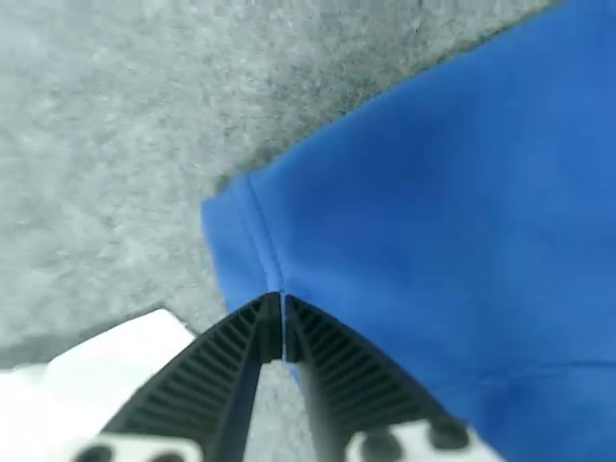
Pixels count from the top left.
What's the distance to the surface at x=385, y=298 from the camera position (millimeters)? In camera coordinates, the surface at x=385, y=298 has a depth of 176 mm.
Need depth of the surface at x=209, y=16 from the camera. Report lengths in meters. The distance from the camera to the surface at x=209, y=16 is 0.197 m.
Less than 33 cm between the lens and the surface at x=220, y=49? Yep.
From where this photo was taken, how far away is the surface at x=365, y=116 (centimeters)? Relative to the camera, the surface at x=365, y=116 sits at a depth of 17.6 cm.
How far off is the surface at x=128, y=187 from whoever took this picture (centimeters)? The camera sees the surface at x=128, y=187 at a depth of 20.5 cm.
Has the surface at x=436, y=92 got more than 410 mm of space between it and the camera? Nope.
